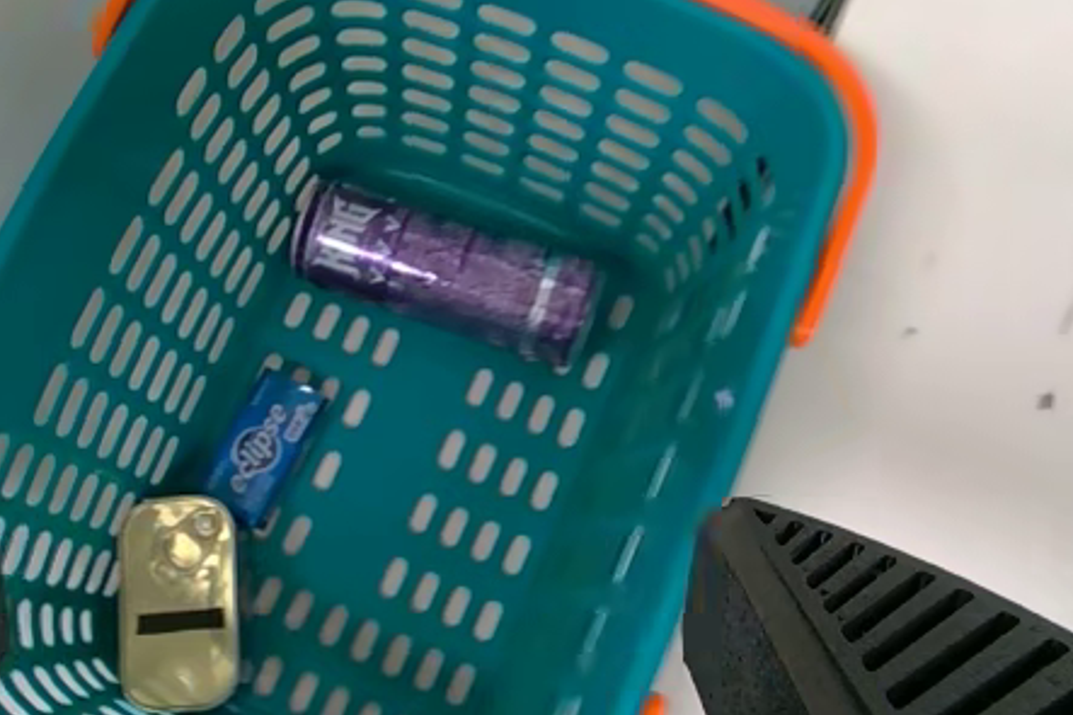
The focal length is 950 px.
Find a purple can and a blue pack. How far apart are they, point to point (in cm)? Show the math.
Purple can: pixel (517, 294), depth: about 46.3 cm
Blue pack: pixel (262, 444), depth: about 48.6 cm
Difference across the image: about 14.8 cm
Depth difference = 48.6 - 46.3 = 2.3 cm
Straight-line distance = sqrt(difference across the image^2 + depth difference^2) = sqrt(14.8^2 + 2.3^2) = 15.0 cm
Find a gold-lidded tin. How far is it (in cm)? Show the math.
Pixel: (178, 541)
Edges: (179, 498), (179, 708)
Apparent span = 708 - 498 = 210 px
Real span: about 9.8 cm
Depth = focal length * real span / apparent span = 950 * 9.8 / 210 = 44.3 cm
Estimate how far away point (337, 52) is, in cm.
45.0
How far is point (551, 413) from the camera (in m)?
0.509
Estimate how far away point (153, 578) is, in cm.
44.7
